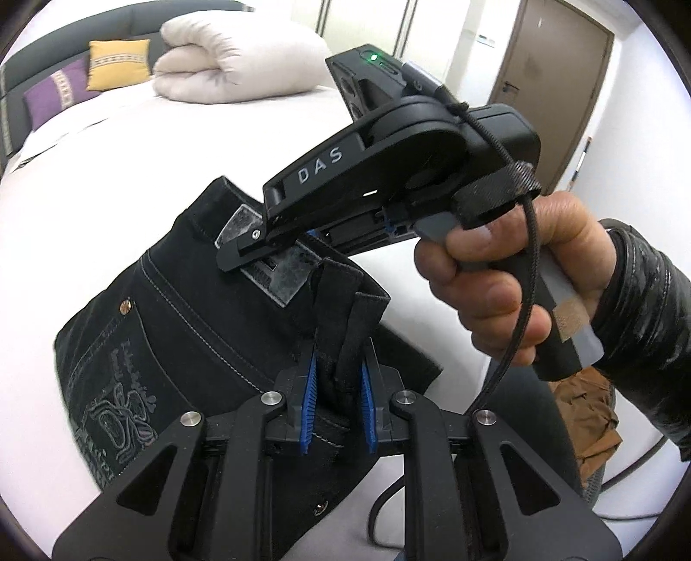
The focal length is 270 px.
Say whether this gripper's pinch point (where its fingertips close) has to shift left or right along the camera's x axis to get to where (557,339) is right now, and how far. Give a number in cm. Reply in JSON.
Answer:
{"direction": "right", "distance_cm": 10.9}

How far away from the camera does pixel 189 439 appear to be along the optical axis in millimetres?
61

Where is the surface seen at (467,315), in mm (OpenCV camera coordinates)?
(60, 16, 120)

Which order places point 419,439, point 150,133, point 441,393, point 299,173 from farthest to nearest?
point 150,133, point 441,393, point 299,173, point 419,439

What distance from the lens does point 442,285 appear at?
0.408ft

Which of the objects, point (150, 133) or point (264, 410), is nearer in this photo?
point (264, 410)

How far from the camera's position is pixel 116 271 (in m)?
0.25

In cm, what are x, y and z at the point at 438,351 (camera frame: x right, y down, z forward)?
(9.8, 7.3, 26.4)

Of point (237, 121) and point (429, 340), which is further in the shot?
point (237, 121)

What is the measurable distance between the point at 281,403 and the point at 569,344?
0.456 feet

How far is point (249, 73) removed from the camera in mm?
686

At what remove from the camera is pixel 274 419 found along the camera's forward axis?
79mm

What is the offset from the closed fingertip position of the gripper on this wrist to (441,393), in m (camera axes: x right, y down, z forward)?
(0.094, 0.073, 0.103)

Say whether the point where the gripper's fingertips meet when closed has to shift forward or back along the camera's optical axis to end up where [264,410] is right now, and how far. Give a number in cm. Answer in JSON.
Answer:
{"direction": "back", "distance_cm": 5.3}

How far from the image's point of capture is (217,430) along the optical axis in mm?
71

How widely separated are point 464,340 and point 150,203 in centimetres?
50.7

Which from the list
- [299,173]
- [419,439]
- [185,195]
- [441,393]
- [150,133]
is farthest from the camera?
[150,133]

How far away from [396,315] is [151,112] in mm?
1258

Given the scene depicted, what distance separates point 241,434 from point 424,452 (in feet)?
0.17

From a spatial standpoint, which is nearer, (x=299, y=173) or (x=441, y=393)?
(x=299, y=173)

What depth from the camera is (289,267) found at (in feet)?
0.46

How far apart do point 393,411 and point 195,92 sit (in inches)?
45.77

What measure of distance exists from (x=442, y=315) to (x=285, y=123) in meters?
0.72

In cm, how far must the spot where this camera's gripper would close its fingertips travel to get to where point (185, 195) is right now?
40.6

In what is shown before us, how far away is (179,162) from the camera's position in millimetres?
456

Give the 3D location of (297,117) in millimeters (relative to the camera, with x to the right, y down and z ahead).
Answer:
(-159, -555, 768)

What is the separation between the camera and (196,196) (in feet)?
1.24
